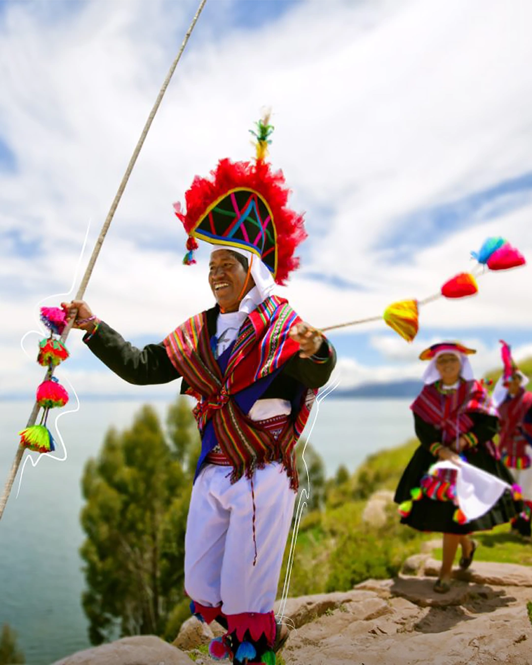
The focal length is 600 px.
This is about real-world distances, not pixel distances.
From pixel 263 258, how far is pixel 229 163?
1.68ft

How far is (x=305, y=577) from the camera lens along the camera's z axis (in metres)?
6.77

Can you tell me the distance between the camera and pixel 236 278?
300 cm

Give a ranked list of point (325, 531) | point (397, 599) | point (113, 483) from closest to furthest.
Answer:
point (397, 599)
point (325, 531)
point (113, 483)

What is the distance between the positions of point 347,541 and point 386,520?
274 cm

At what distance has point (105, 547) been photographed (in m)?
23.1

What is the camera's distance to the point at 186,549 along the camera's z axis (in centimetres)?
296

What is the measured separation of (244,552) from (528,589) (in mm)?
3633

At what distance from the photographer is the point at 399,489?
5316 mm

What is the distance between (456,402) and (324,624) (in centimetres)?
204

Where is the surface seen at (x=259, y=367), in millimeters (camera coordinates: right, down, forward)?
(-29, 165, 2832)

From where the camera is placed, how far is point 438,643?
385 centimetres

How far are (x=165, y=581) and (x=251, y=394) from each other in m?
20.9

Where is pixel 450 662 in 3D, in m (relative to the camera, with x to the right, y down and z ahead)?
(1.06, 1.90, 3.46)

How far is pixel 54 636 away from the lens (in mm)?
34688

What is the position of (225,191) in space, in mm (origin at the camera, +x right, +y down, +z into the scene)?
(-204, -715, 3057)

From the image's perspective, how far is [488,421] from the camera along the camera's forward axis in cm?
504

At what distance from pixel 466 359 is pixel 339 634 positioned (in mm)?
2417

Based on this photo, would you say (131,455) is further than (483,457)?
Yes

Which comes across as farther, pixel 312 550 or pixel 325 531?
pixel 325 531

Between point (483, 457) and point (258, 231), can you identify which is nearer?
point (258, 231)

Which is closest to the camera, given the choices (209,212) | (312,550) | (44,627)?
(209,212)

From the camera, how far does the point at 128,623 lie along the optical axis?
74.8ft
